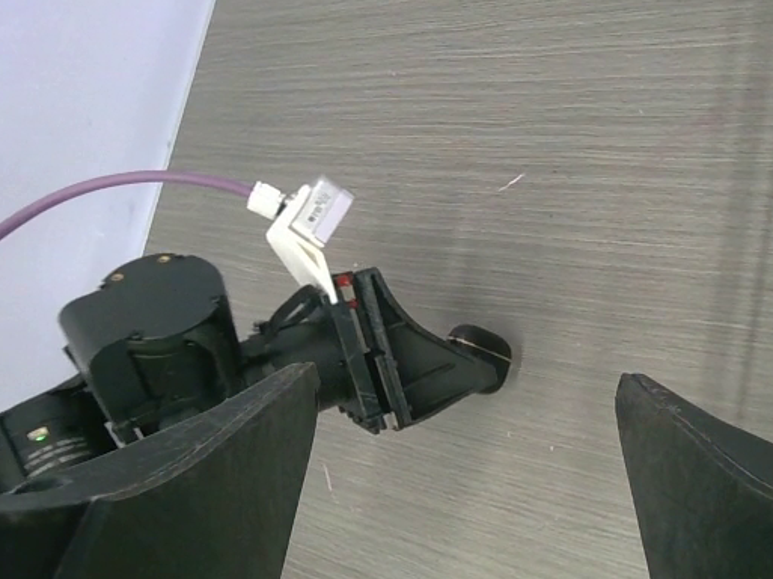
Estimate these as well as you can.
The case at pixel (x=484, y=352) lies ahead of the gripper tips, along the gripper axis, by 17 centimeters.
